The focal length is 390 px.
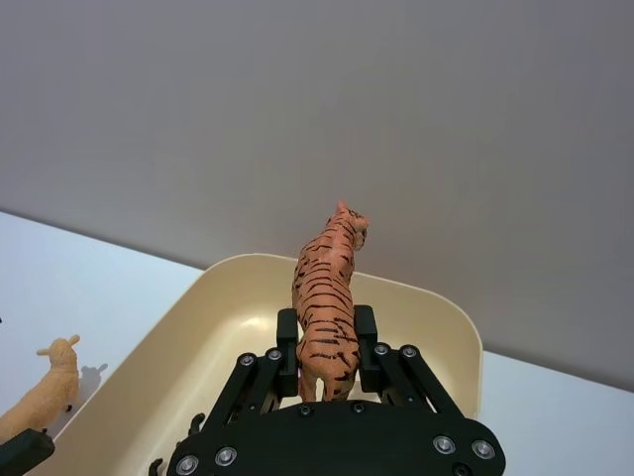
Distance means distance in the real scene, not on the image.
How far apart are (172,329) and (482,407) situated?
0.277 m

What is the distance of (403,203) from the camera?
0.323m

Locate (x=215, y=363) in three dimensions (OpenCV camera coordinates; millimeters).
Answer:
(-100, 121, 375)

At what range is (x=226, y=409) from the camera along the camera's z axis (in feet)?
0.417

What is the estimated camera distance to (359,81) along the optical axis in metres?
0.277

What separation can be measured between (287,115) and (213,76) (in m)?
0.070

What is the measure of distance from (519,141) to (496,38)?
69mm

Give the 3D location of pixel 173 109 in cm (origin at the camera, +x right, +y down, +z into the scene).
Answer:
(-13.3, -11.7, 35.4)

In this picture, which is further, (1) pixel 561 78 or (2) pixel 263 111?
(2) pixel 263 111

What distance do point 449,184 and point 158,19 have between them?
264 mm

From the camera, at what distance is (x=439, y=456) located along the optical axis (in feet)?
0.323

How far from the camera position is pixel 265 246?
0.419 metres

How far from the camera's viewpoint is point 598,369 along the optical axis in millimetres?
348

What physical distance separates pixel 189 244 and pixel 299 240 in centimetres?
15.4

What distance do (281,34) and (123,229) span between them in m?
0.346

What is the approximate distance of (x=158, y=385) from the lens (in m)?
0.329

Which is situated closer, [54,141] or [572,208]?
[572,208]

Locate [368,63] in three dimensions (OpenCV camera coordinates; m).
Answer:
(0.034, -0.120, 0.268)

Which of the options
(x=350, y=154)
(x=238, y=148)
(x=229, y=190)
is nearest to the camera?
(x=350, y=154)

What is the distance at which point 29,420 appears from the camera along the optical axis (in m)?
0.304

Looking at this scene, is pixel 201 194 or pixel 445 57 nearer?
pixel 445 57

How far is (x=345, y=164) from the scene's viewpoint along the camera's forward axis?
321 mm

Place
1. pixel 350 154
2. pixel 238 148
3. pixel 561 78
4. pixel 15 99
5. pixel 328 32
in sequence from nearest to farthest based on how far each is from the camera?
pixel 561 78 → pixel 328 32 → pixel 350 154 → pixel 238 148 → pixel 15 99
